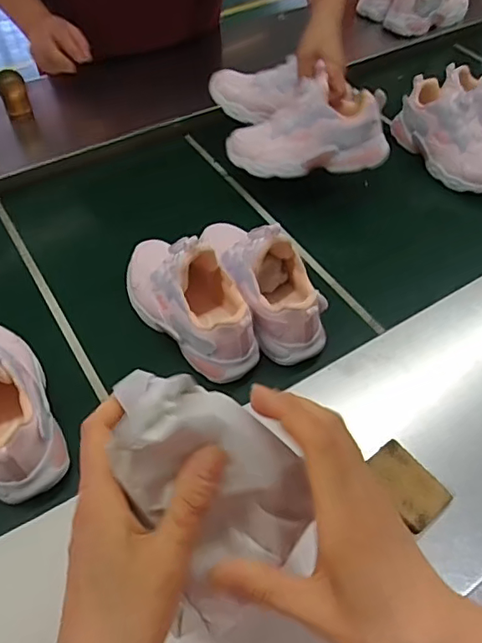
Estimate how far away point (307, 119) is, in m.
0.67
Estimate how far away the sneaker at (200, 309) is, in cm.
58.2
